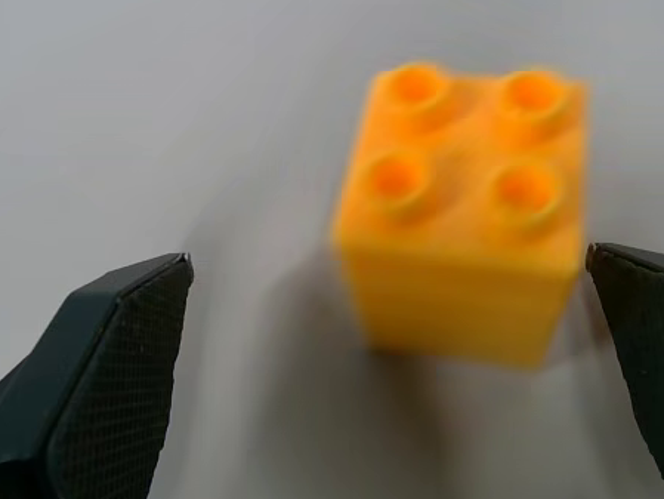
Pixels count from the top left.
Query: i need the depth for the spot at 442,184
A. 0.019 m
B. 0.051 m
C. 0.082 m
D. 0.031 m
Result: C
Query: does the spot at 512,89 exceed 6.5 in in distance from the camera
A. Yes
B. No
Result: B
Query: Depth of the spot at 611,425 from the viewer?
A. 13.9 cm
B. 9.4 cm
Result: B
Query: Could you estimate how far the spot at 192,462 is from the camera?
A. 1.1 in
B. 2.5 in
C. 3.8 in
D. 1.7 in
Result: C
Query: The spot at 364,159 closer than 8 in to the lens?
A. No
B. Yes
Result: B
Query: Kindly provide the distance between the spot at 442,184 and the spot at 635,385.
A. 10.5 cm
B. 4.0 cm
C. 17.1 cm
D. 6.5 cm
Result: B
